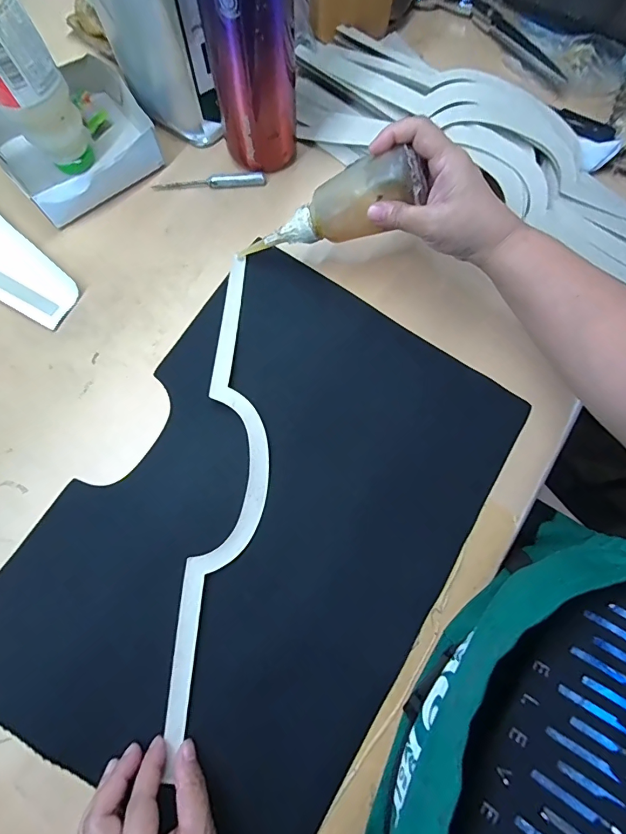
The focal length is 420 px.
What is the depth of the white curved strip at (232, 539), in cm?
35.4
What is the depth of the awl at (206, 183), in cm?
42.9
